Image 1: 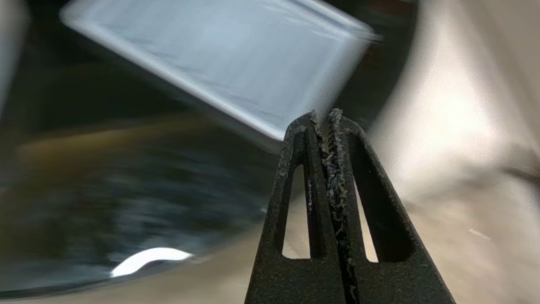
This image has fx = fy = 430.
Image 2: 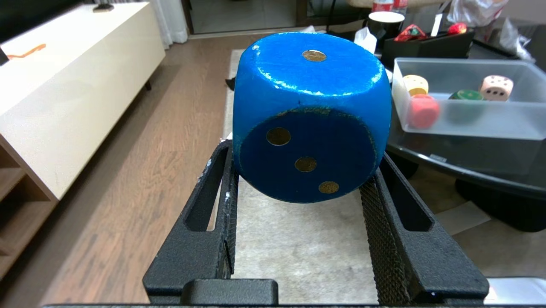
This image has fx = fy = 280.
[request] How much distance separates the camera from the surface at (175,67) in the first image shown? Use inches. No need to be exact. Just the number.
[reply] 18
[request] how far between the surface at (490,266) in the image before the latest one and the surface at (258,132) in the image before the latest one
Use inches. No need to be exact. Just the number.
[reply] 25
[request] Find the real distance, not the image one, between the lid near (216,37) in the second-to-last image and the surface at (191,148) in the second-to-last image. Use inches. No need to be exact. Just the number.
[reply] 5
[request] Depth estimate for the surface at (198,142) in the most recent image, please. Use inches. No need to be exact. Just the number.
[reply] 48
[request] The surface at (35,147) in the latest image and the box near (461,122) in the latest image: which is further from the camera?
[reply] surface at (35,147) in the latest image
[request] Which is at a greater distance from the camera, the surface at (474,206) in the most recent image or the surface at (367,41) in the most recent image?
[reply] surface at (474,206) in the most recent image
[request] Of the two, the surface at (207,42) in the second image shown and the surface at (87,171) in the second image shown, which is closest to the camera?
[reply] surface at (87,171) in the second image shown
